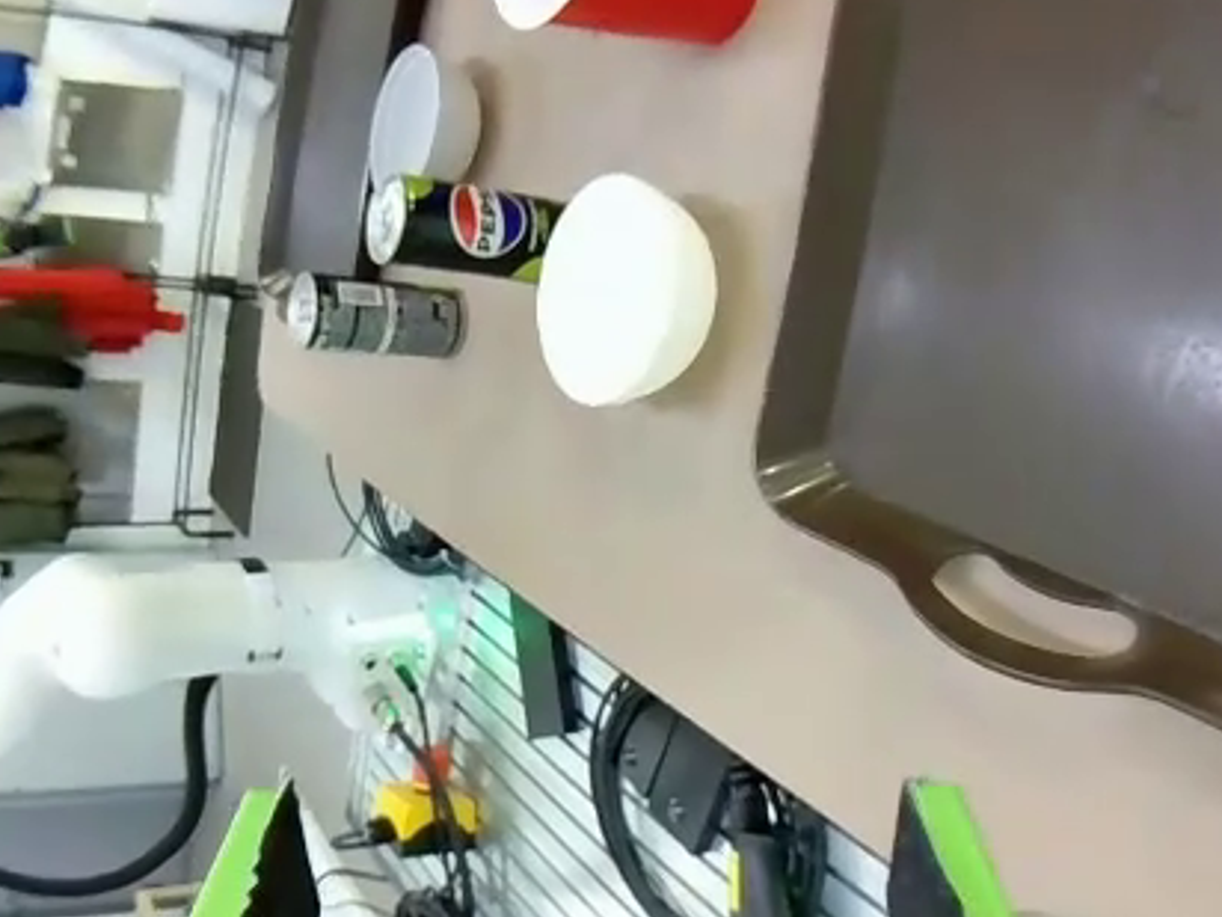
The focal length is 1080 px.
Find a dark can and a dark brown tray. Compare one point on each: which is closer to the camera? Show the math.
Dark can: pixel (425, 224), depth ≈ 56.7 cm
Dark brown tray: pixel (1149, 277), depth ≈ 32.4 cm
Compare the depths: 32.4 < 56.7
Closer: dark brown tray
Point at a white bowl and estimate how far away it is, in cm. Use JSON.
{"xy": [425, 135], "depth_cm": 72.4}
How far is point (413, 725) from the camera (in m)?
1.054
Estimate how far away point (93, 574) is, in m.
0.921
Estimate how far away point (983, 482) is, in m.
0.387
